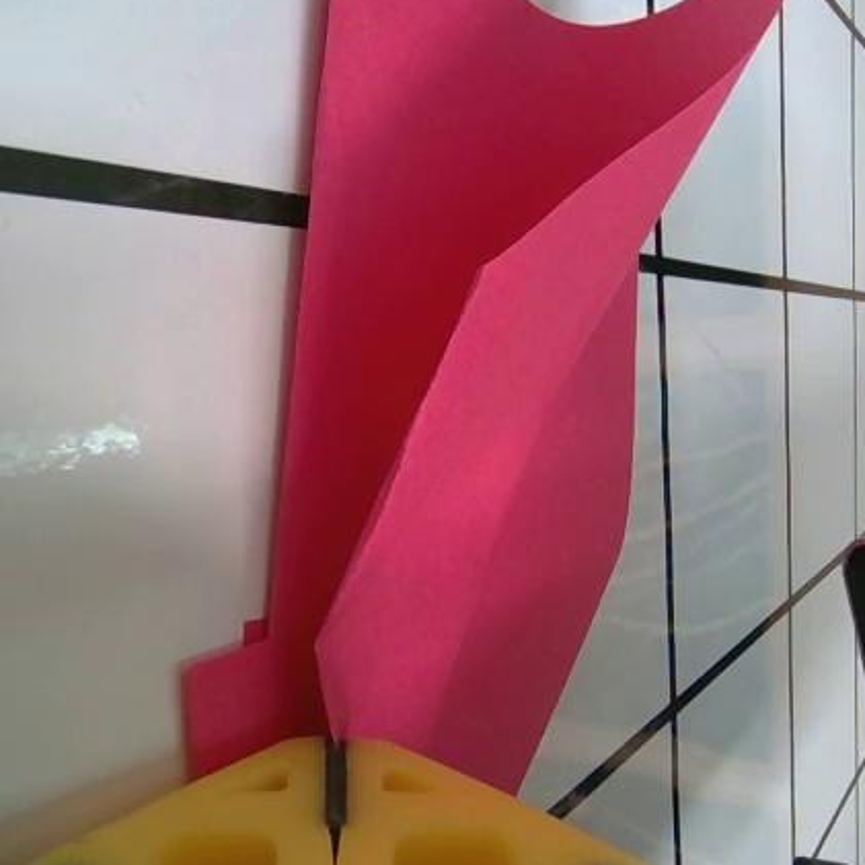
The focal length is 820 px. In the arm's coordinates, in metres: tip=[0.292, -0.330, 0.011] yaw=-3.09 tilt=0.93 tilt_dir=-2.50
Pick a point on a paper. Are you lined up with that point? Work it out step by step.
Paper: at (475, 395)
Spot straight below the gripper: (297, 766)
Gap right in the picture ~ 0.028 m
Gap up in the picture ~ 0.047 m
Picture right, in the arm's axes = (cos(yaw), sin(yaw)) = (cos(-3.09), sin(-3.09)) = (-0.999, -0.052)
Picture up, in the arm's axes = (-sin(yaw), cos(yaw)) = (0.052, -0.999)
Move = gap right * picture right + gap up * picture up = 0.028 * (-0.999, -0.052) + 0.047 * (0.052, -0.999) = (-0.026, -0.048) m
Goal = tip + move = (0.292, -0.330) + (-0.026, -0.048) = (0.266, -0.378) m
Distance to move = sqrt((-0.026)**2 + (-0.048)**2) = 0.055 m
Lined up (within 0.02 m)? 0.055 >= 0.02, so no
